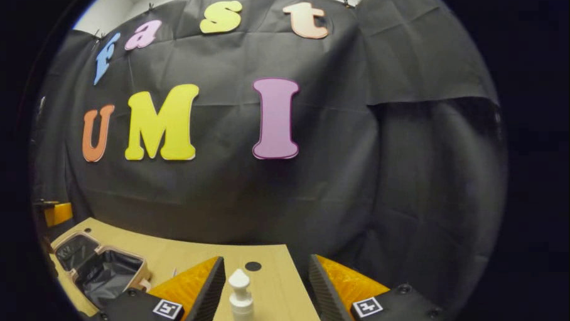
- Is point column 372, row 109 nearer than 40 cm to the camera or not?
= no
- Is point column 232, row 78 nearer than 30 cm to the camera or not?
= no
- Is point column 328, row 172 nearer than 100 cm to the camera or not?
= yes
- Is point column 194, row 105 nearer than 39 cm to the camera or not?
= no
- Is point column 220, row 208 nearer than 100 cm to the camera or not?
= yes
